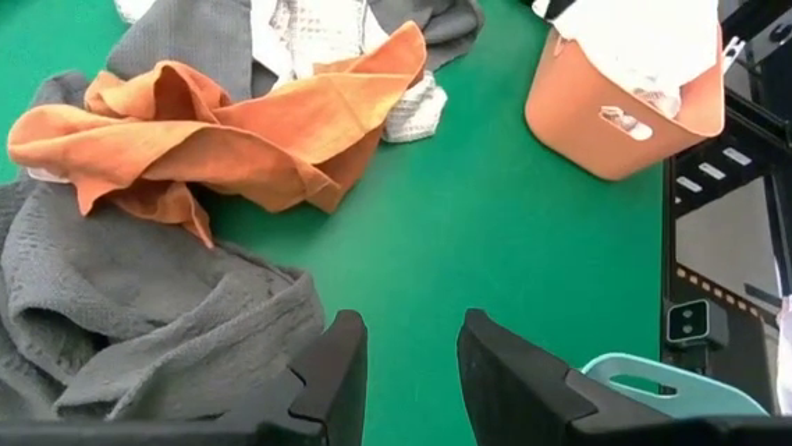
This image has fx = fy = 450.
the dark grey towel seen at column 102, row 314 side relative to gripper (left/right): left
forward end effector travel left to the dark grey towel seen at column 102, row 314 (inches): 5
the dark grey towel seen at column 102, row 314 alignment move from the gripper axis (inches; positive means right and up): -6, -2
